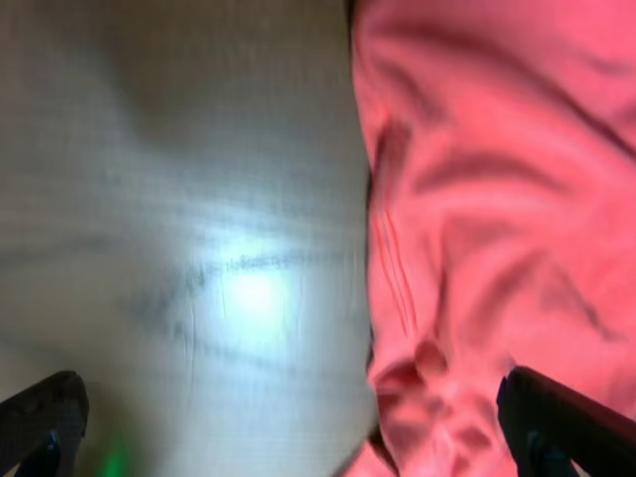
(1) Judging by depth only, is the point at (171, 441) nearer to the viewer than the point at (305, 80)?
Solution: no
(2) I need to know: is the point at (126, 243) nearer the camera than the point at (553, 228) is?
Solution: yes
(3) I need the actual distance from the point at (551, 51) to the point at (584, 196), not the on-screen one. Answer in centimeters.
Solution: 6.8 cm
(4) Which one is farther, camera-wise: the point at (551, 51) or the point at (584, 196)?
Solution: the point at (584, 196)
(5) Camera distance of the point at (203, 351), in centimeters?
Solution: 19.9 cm
